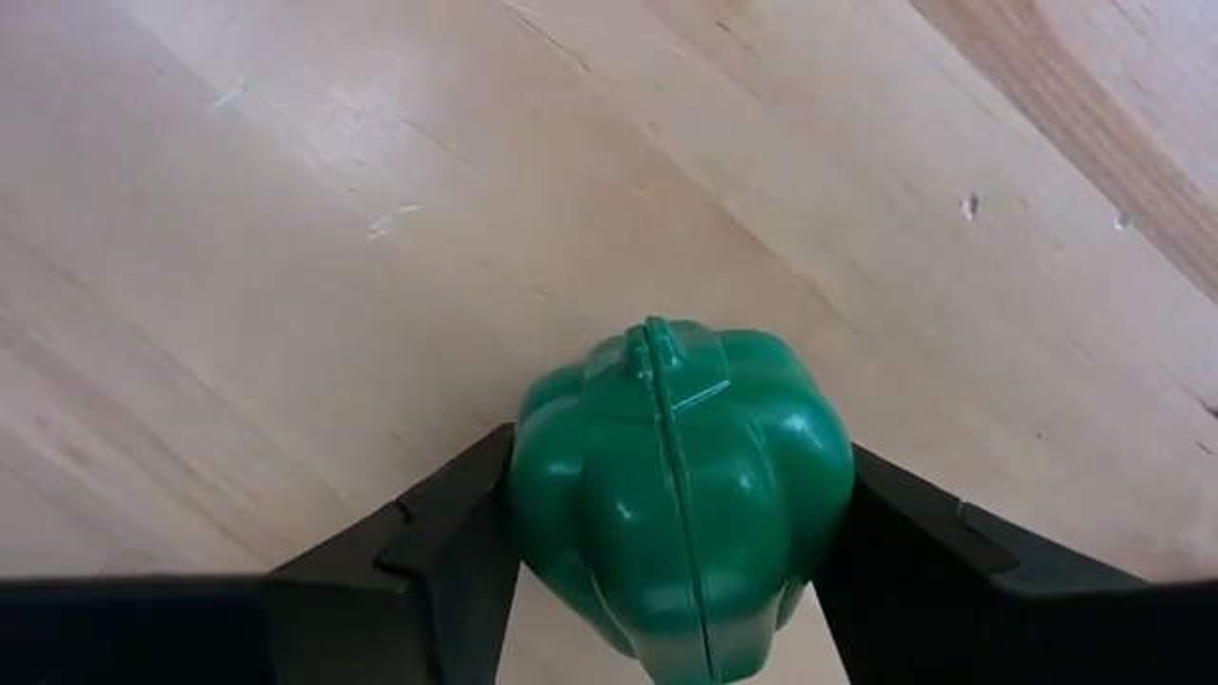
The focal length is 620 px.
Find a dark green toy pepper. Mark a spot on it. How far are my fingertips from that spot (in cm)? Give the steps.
Where the fingertips would meet: pixel (670, 455), depth ≈ 11.0 cm
Dark green toy pepper: pixel (682, 469), depth ≈ 7.4 cm
Ahead = object depth − fingertip depth = 7.4 − 11.0 = -3.6 cm
Right of the fingertips ≈ -0.2 cm
Down from the fingertips ≈ -0.5 cm
Distance = √(ahead² + right² + down²) = √((-3.6)² + (-0.2)² + (-0.5)²) = 3.6 cm
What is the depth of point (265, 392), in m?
0.120
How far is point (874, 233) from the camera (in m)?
0.108
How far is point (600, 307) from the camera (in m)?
0.114
